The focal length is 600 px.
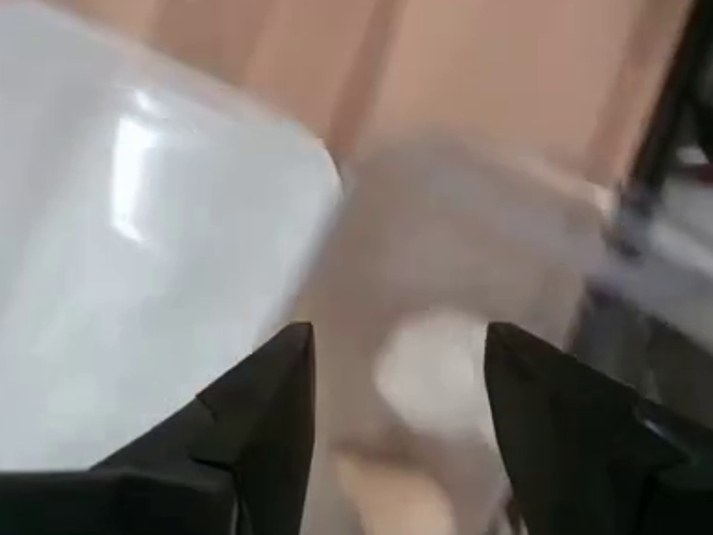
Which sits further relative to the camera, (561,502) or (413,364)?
(413,364)

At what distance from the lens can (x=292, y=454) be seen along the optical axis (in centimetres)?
8.3

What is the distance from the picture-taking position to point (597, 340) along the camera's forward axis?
0.301 metres

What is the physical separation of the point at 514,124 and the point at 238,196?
0.447 feet

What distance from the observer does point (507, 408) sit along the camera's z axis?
3.76 inches

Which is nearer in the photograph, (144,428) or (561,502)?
(561,502)

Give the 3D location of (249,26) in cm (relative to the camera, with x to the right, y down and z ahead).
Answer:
(-4.9, -11.0, 26.9)

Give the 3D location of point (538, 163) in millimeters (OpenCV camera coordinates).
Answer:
(88, -51, 290)

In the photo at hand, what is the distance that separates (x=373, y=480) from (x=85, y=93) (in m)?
0.225

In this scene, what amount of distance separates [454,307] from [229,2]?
177mm

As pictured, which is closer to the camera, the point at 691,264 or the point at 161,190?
the point at 691,264

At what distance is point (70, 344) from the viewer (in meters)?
0.275

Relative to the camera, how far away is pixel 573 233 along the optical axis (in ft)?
0.969

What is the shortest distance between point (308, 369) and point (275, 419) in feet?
0.067

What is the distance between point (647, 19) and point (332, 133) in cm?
16.4

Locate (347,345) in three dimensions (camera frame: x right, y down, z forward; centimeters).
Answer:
(-0.5, 3.7, 28.9)

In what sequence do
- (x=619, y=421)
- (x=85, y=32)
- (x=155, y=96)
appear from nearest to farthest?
(x=619, y=421) < (x=85, y=32) < (x=155, y=96)

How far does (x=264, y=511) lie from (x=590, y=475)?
38mm

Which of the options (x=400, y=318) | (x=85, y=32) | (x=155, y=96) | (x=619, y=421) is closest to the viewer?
(x=619, y=421)

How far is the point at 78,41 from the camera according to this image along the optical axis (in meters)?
0.191

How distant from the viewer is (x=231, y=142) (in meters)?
0.273

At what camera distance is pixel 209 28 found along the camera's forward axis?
0.267m

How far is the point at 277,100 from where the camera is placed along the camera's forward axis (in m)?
0.274
